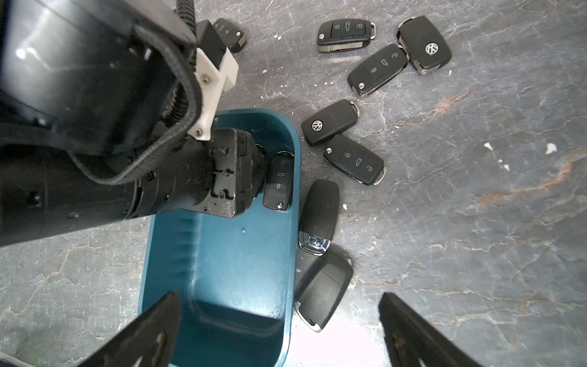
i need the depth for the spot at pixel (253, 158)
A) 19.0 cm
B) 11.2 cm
A
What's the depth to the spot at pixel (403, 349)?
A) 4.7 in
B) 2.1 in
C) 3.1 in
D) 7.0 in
C
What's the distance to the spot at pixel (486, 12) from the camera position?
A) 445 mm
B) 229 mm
B
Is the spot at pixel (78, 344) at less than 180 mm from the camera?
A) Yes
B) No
B
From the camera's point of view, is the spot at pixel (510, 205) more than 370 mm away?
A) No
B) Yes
A
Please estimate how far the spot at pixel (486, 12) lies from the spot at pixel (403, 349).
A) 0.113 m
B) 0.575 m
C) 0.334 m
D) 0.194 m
C
